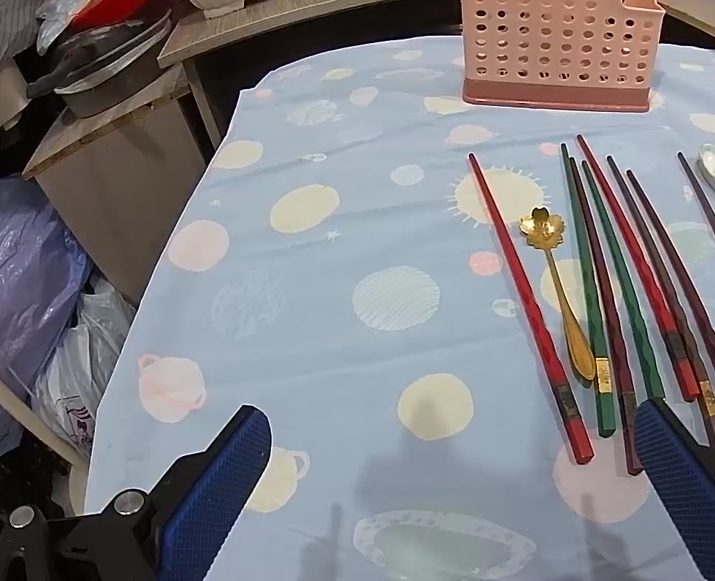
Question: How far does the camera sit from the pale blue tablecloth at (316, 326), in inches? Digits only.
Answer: 9.8

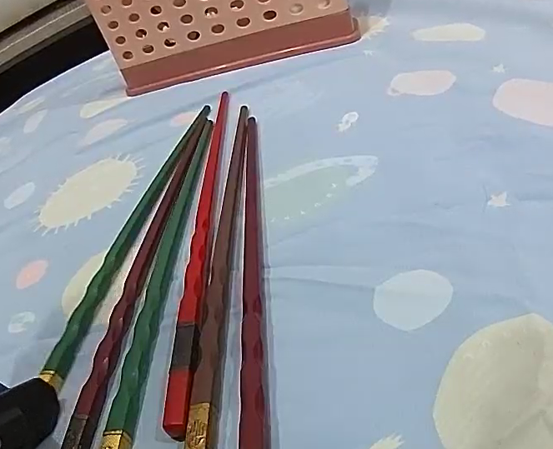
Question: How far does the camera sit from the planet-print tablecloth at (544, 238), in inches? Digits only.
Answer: 6.2

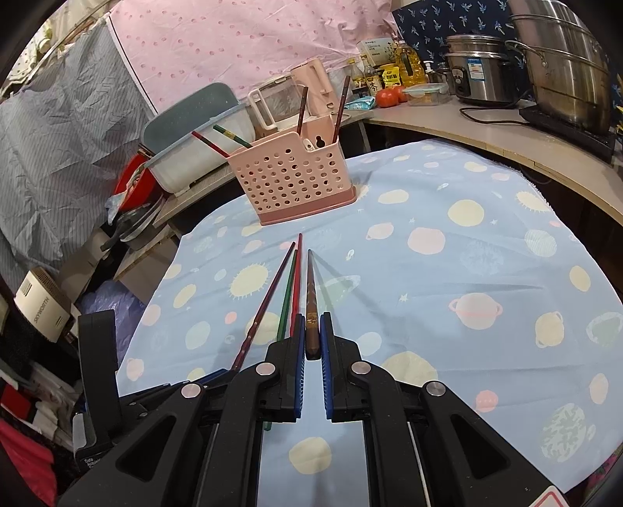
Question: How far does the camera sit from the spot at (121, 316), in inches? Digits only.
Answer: 30.7

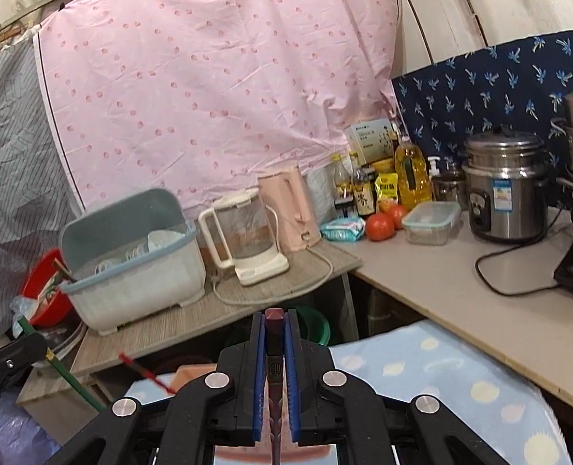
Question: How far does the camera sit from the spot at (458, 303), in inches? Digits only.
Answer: 19.5

